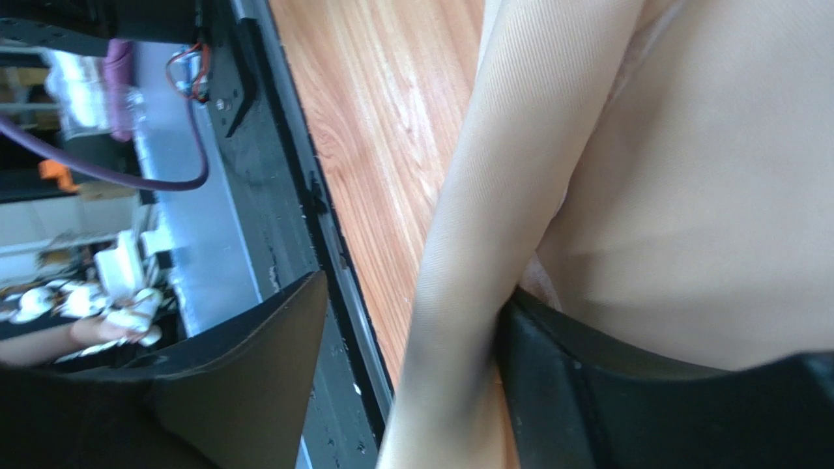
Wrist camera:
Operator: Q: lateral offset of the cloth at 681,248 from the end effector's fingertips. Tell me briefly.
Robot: Something like 6.8 cm right.
